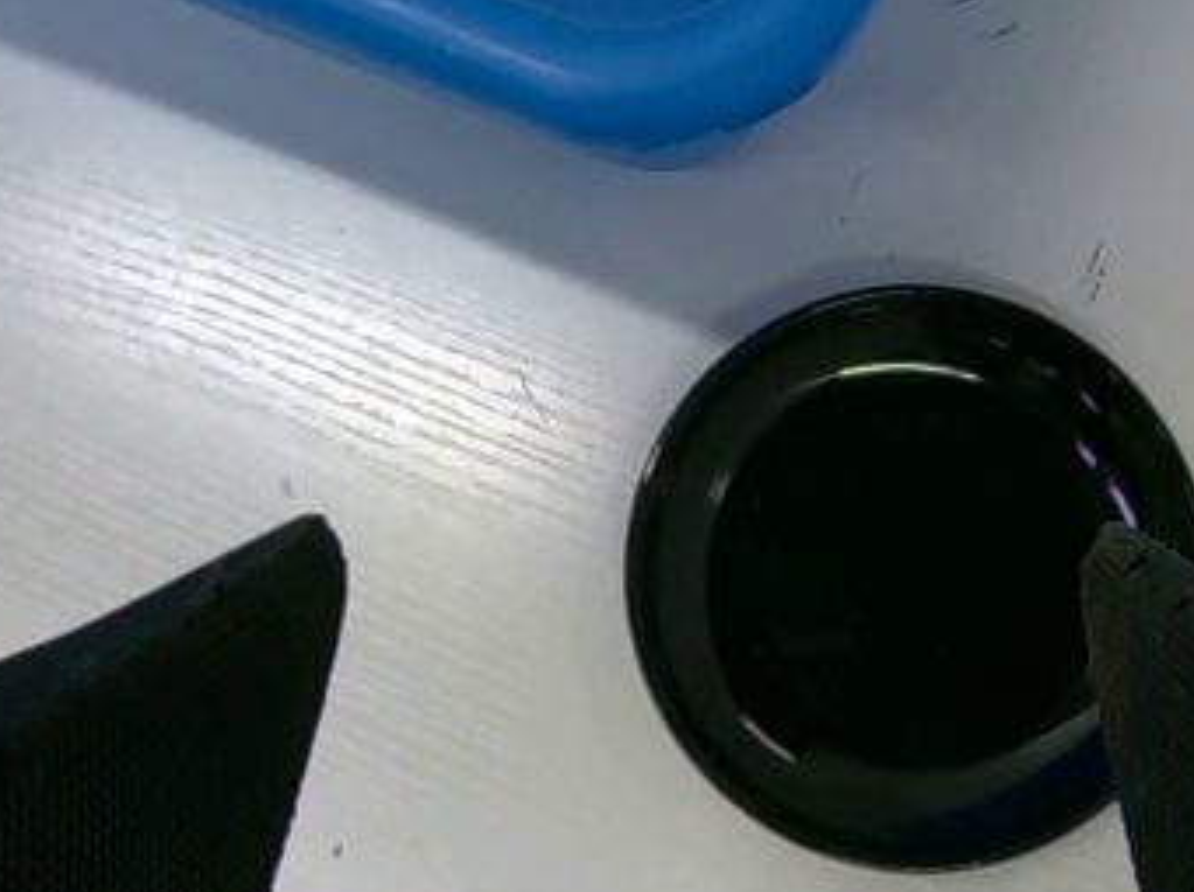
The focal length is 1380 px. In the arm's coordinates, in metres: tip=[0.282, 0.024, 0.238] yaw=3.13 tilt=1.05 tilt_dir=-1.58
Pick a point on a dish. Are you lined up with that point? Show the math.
Dish: pixel (915, 571)
Going straight down, the gripper lands at: (763, 595)
Offset right in the image ≈ 0.039 m
Offset up in the image ≈ 0.006 m
Image right, in the arm's axes = (cos(yaw), sin(yaw)) = (cos(3.13), sin(3.13)) = (-1.000, 0.012)
Image up, in the arm's axes = (-sin(yaw), cos(yaw)) = (-0.012, -1.000)
Move = offset right · image right + offset up · image up = 0.039 · (-1.000, 0.012) + 0.006 · (-0.012, -1.000) = (-0.039, -0.006) m
Target = tip + move = (0.282, 0.024) + (-0.039, -0.006) = (0.243, 0.018) m
Length of the move = √((-0.039)² + (-0.006)²) = 0.039 m
Lined up (within 0.02 m)? 0.039 ≥ 0.02, so no
